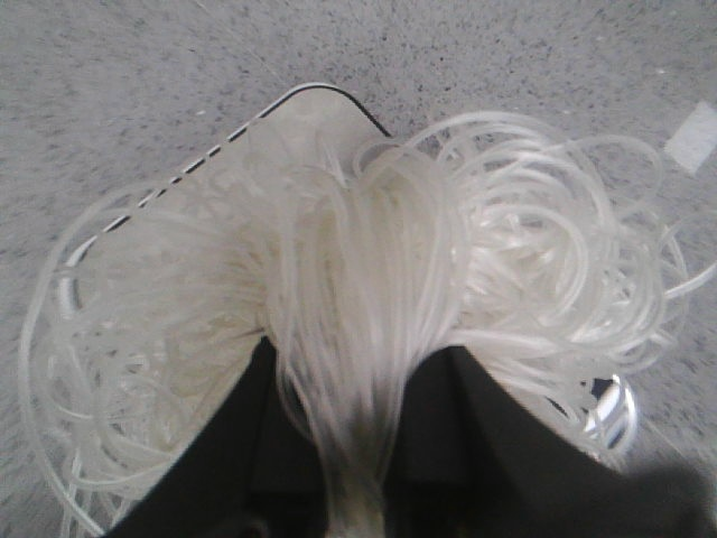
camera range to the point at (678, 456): 243 mm
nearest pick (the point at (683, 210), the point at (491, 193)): The point at (491, 193)
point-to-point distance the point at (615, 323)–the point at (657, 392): 97 mm
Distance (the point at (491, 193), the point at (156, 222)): 115 mm
